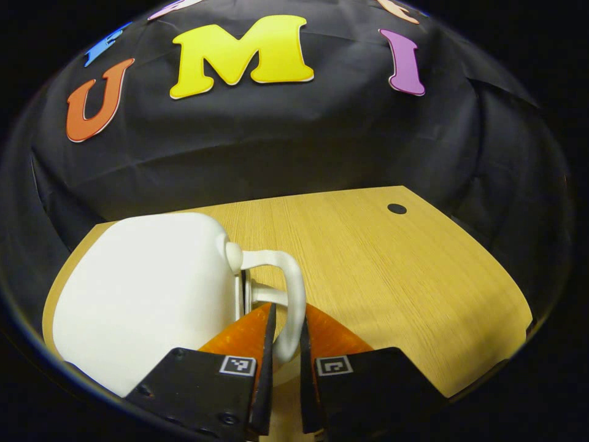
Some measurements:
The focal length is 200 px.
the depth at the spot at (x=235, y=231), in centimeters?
Its depth is about 39.1 centimeters.
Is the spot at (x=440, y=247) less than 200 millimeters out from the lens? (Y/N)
N
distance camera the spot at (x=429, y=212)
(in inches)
Somewhere near 16.8 inches.
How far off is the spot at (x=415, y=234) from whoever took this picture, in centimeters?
35.5 centimeters.
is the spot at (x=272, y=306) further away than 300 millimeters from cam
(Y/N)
N
